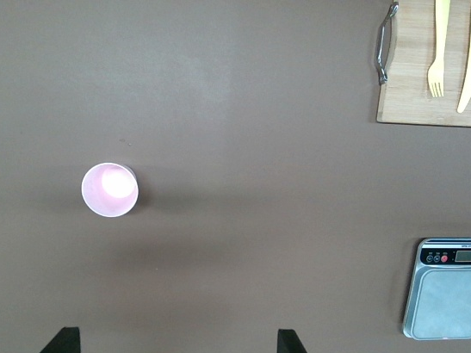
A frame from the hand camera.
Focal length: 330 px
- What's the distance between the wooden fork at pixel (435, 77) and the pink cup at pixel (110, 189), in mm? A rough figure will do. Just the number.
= 554
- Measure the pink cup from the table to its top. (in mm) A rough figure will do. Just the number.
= 64
